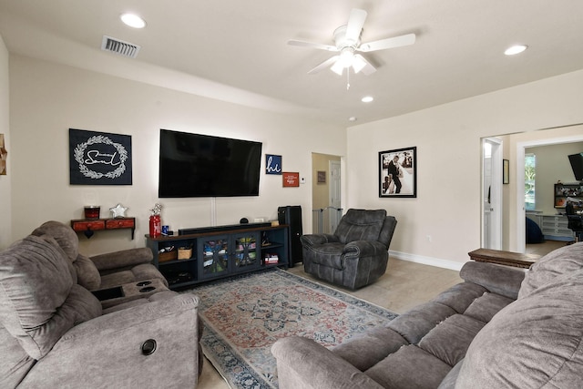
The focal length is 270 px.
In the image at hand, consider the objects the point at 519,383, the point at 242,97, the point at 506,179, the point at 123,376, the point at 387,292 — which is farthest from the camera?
the point at 506,179

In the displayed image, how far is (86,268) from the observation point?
6.92ft

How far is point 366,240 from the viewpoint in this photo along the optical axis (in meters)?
3.80

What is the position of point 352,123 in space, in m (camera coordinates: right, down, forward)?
(1.24, -1.46, 5.62)

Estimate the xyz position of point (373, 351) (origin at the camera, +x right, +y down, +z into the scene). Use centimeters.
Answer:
(40, 77, 134)

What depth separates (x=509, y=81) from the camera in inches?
139

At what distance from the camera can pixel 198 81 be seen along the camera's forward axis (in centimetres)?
349

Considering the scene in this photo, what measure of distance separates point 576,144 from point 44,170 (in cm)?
1002

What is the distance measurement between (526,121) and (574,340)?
13.9 ft

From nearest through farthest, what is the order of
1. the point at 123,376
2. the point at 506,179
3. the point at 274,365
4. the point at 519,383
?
the point at 519,383, the point at 123,376, the point at 274,365, the point at 506,179

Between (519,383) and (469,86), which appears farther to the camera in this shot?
(469,86)

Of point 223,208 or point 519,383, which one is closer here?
point 519,383

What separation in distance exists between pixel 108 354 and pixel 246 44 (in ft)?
8.53

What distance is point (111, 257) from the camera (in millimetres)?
2785

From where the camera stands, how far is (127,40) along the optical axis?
2545mm

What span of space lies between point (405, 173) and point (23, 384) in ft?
16.9

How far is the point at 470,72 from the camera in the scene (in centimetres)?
325

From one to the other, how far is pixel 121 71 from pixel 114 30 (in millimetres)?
933

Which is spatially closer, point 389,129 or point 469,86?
point 469,86

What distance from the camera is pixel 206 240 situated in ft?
12.0

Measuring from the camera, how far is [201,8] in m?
2.11

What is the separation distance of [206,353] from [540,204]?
8.54m

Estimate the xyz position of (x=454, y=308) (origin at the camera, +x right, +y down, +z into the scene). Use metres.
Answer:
(1.08, 0.76, 1.83)
